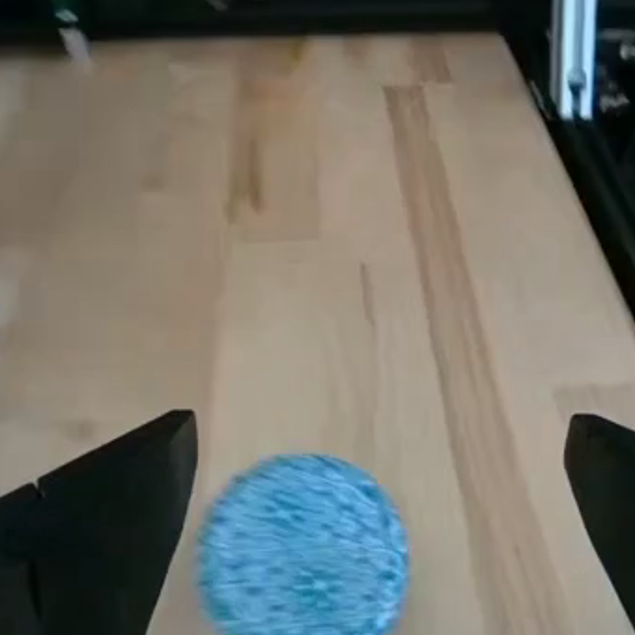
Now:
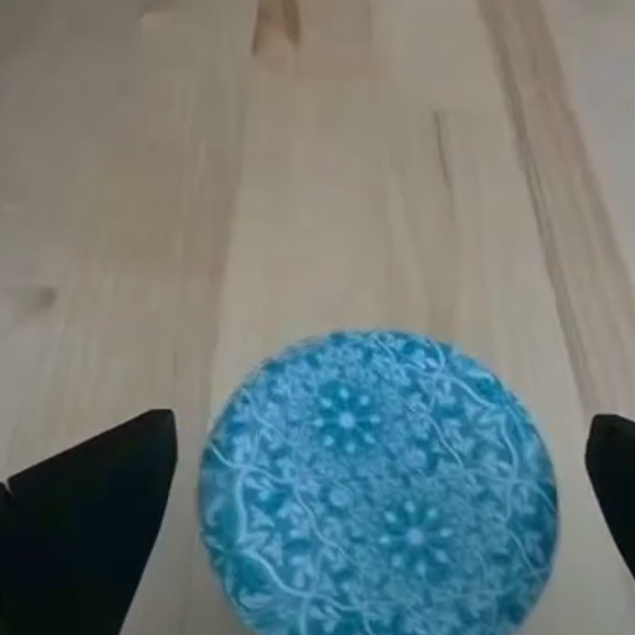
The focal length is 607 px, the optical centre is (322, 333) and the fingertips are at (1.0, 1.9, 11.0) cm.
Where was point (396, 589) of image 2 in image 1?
[307, 616]
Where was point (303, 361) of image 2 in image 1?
[259, 477]
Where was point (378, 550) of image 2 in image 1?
[297, 593]
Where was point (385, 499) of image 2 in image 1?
[303, 563]
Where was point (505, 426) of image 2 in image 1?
[378, 516]
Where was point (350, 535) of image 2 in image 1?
[281, 585]
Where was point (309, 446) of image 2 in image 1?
[261, 531]
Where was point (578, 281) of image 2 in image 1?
[461, 396]
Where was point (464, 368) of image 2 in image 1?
[358, 479]
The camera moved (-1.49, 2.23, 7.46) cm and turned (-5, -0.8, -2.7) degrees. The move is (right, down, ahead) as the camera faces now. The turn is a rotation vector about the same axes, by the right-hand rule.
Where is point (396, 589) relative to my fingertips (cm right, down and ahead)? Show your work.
Match in image 1: (307, 616)
Lens distortion: small
Corrected for the turn = (307, 616) rotated by (5, 0.8, 2.7) degrees = (304, 553)
Disparity in x = 304 - 396 = -92 px
Pixels from centre = 304 - 322 = -18 px
Depth = (focal length * move right - pixels from centre * move ahead) / disparity = (607 * (-1.49) - (-18) * 7.46) / (-92) = (-904.43 - (-134.28)) / (-92) = -770.15 / (-92) = 8.4 cm
Right of the camera = (x - centre x) * depth / focal length = (396 - 322) * 8.4 / 607 = 1.0 cm
Down from the camera = (y - centre y) * depth / focal length = (589 - 333) * 8.4 / 607 = 3.5 cm
Offset = (right, down, depth) - fingertips = (1.0, 3.5, 8.4) - (1.0, 1.9, 11.0) = (0.0, 1.6, -2.6) cm
Would the fingertips close on that exact spot? maybe
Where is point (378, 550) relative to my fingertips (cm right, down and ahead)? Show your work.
Match in image 1: (297, 593)
Lens distortion: small
Corrected for the turn = (297, 593) rotated by (5, 0.8, 2.7) degrees = (296, 531)
Disparity in x = 296 - 378 = -82 px
Pixels from centre = 296 - 322 = -26 px
Depth = (focal length * move right - pixels from centre * move ahead) / disparity = (607 * (-1.49) - (-26) * 7.46) / (-82) = (-904.43 - (-193.96)) / (-82) = -710.47 / (-82) = 8.7 cm
Right of the camera = (x - centre x) * depth / focal length = (378 - 322) * 8.7 / 607 = 0.8 cm
Down from the camera = (y - centre y) * depth / focal length = (550 - 333) * 8.7 / 607 = 3.1 cm
Offset = (right, down, depth) - fingertips = (0.8, 3.1, 8.7) - (1.0, 1.9, 11.0) = (-0.2, 1.2, -2.3) cm
Would the fingertips close on that exact spot? maybe
